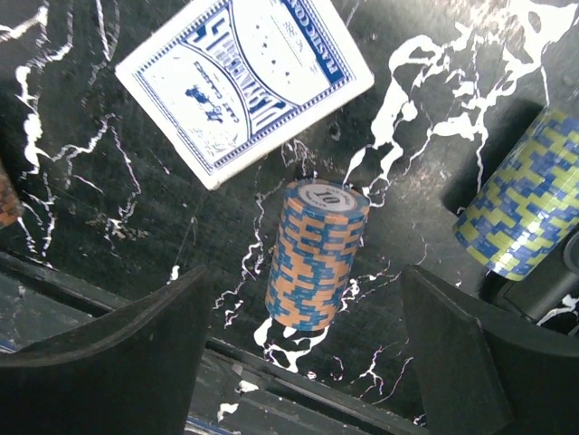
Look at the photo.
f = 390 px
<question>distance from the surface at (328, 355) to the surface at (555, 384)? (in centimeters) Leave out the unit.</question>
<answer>21.5</answer>
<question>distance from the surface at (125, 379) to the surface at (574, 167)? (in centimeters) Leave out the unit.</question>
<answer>16.1</answer>
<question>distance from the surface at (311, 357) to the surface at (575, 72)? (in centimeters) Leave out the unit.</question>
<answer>21.4</answer>
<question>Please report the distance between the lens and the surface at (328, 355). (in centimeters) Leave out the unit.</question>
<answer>25.7</answer>
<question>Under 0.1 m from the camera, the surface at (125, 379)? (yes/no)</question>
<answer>Yes.</answer>
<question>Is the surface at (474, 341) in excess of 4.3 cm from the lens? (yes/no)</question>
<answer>Yes.</answer>
